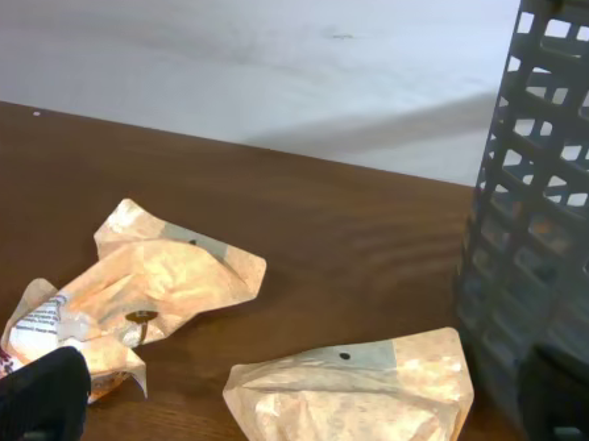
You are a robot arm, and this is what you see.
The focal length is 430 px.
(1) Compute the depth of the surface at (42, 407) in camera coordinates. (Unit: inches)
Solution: 3.2 in
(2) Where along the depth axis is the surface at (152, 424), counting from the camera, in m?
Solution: 0.255 m
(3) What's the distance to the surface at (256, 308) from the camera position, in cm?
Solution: 34.7 cm
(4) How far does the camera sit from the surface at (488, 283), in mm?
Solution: 270 mm
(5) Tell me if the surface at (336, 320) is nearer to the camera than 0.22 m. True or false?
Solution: false
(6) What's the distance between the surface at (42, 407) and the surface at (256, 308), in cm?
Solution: 26.9 cm
